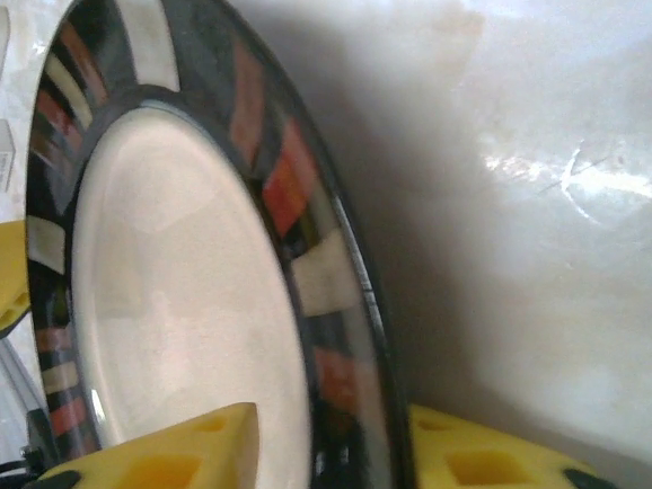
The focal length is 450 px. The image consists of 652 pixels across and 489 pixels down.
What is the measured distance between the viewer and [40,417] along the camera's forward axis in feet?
1.101

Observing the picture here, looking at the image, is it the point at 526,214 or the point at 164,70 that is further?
the point at 164,70

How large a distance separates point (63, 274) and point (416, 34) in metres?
0.191

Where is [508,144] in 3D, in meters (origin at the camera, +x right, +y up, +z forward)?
(0.030, 0.016, 0.074)

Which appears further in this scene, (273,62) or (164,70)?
(164,70)

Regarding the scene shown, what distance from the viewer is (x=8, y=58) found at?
30.9cm

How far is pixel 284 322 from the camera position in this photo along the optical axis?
0.337 ft

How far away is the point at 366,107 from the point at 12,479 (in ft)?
1.295

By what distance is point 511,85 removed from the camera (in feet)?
0.239

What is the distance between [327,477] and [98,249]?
0.148 metres

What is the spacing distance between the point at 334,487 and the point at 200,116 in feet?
0.290

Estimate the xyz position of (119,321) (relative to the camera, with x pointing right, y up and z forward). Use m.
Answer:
(-0.086, -0.032, 0.181)

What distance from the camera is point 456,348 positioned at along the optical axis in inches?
3.29

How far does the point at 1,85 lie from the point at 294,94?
1.204ft

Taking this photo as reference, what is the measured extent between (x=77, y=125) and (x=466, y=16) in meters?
0.148

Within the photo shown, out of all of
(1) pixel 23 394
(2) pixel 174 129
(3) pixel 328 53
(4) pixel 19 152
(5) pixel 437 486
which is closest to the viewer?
(5) pixel 437 486

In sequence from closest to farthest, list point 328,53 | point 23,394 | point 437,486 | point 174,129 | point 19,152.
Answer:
point 437,486, point 328,53, point 174,129, point 19,152, point 23,394

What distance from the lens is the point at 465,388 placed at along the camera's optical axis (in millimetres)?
83

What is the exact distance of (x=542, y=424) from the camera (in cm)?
7.3

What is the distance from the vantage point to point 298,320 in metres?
0.088

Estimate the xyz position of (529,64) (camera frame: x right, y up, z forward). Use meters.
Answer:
(0.032, 0.028, 0.071)

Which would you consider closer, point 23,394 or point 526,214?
point 526,214

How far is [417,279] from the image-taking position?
0.290 ft
